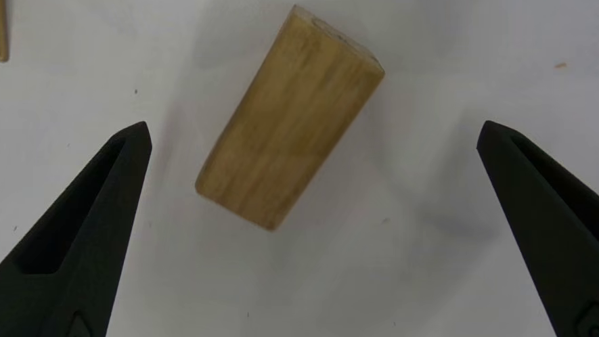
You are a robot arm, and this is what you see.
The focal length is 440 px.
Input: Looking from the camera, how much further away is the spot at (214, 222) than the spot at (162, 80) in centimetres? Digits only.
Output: 2.5
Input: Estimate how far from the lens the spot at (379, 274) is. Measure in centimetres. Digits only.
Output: 18.4
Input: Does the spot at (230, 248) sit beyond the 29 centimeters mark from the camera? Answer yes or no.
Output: no
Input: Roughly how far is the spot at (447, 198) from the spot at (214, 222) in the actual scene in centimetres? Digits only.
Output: 9.1
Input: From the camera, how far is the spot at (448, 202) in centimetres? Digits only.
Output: 16.8
